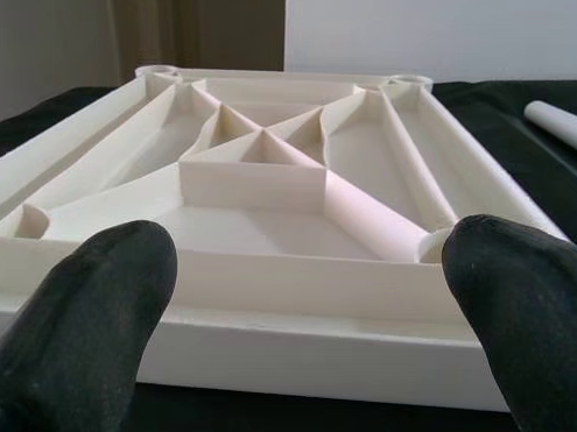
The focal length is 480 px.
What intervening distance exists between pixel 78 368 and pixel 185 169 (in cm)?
21.9

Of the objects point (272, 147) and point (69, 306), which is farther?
point (272, 147)

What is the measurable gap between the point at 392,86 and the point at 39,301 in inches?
17.30

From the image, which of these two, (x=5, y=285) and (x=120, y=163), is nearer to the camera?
(x=5, y=285)

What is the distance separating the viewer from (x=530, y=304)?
7.3 centimetres

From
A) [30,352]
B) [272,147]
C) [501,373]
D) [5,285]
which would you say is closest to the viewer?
[30,352]

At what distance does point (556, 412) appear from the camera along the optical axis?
67 millimetres

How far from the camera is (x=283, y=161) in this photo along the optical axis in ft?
1.001

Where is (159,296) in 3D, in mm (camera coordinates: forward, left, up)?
(94, 26, -16)

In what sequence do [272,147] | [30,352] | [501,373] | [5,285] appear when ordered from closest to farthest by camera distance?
[30,352], [501,373], [5,285], [272,147]

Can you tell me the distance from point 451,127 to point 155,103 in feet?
0.791

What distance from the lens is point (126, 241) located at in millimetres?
83

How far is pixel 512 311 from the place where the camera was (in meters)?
0.077

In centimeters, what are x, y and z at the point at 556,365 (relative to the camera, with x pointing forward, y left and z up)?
(6.7, -3.7, -2.1)

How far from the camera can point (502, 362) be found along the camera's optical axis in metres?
0.080

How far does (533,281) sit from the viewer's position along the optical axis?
73mm

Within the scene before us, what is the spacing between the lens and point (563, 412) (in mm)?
66

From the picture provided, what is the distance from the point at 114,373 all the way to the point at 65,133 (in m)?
0.289

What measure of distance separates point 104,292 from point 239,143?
247mm

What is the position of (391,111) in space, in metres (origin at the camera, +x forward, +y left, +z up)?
(0.399, -0.086, 0.088)

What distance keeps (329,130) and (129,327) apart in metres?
0.350

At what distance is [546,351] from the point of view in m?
0.069
